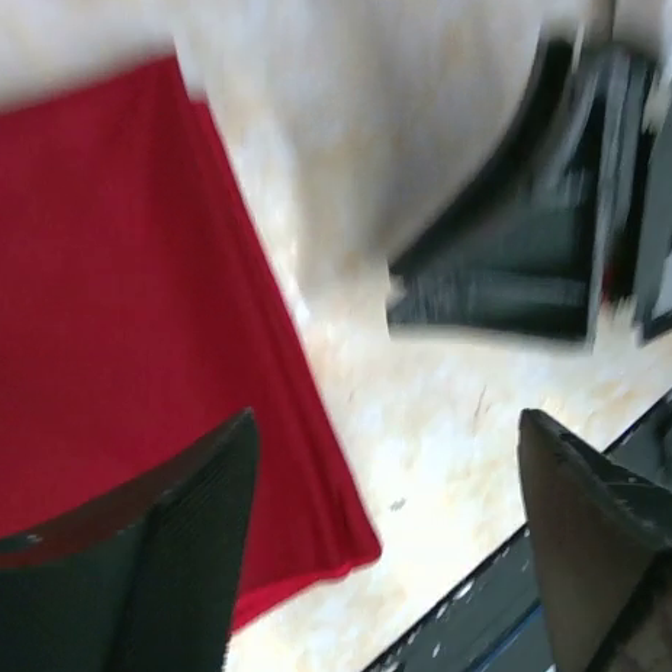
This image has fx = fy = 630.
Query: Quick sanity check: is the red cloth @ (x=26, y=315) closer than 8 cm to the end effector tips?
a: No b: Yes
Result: a
